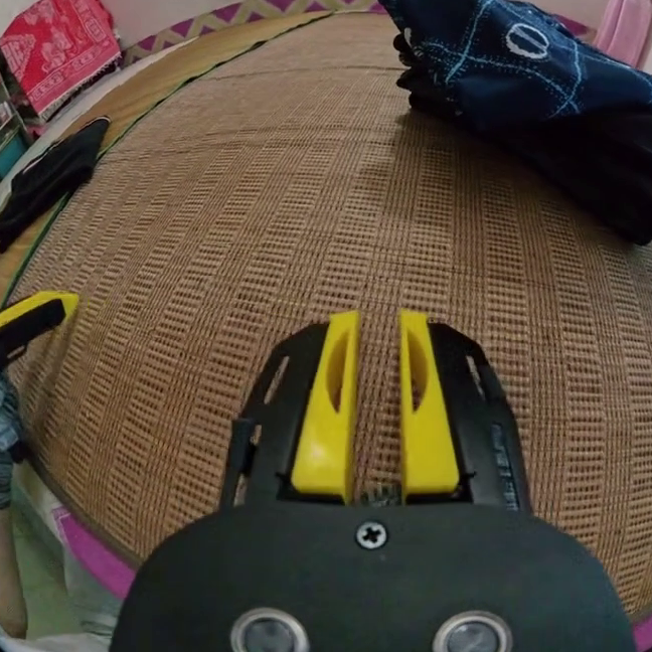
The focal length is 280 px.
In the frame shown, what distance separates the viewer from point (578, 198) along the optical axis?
223 millimetres

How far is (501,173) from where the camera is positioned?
26.4 cm

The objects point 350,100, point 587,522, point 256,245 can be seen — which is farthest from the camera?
point 350,100

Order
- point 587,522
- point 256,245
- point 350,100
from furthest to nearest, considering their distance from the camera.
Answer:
point 350,100 > point 256,245 > point 587,522

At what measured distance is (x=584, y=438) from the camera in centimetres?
14.8

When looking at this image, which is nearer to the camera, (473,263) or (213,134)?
(473,263)

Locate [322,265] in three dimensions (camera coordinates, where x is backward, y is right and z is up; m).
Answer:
(-0.247, -0.004, 0.053)

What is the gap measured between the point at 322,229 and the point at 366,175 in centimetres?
9.2

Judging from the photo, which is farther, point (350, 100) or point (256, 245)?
point (350, 100)

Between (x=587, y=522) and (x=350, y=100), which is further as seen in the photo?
(x=350, y=100)

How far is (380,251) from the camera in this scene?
0.800 ft

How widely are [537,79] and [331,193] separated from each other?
0.797 ft

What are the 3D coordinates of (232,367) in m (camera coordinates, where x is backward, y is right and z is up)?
(-0.223, -0.075, -0.033)

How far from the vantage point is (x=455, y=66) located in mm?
191

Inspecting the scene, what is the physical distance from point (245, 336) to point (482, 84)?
319 mm

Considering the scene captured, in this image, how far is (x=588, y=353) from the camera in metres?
0.170

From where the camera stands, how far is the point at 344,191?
282mm

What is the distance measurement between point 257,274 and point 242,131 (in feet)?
0.944

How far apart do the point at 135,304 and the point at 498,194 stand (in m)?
0.409

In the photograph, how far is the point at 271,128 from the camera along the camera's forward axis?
0.366 meters

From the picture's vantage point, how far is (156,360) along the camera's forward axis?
23.9cm

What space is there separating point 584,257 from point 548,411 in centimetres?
17.4

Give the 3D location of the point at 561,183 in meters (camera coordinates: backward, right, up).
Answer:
(-0.229, 0.270, 0.170)
